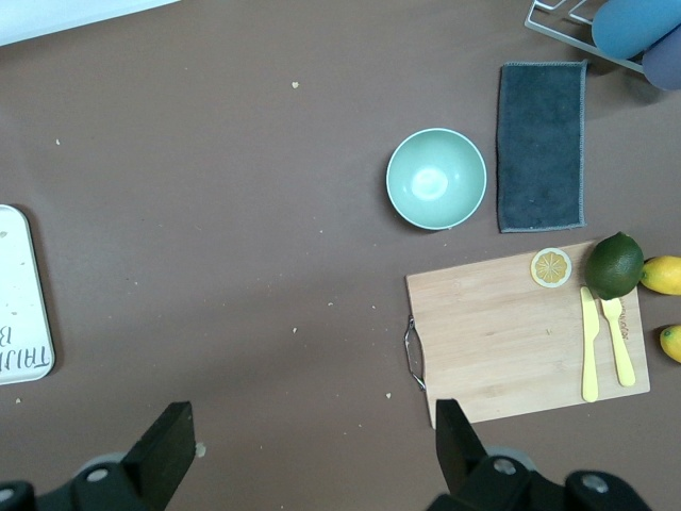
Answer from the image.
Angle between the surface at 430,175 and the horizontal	5°
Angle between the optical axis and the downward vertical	4°
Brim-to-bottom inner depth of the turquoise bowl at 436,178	3.5 centimetres
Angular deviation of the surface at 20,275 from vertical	88°
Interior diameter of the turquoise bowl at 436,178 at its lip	12.5 centimetres
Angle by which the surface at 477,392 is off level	0°
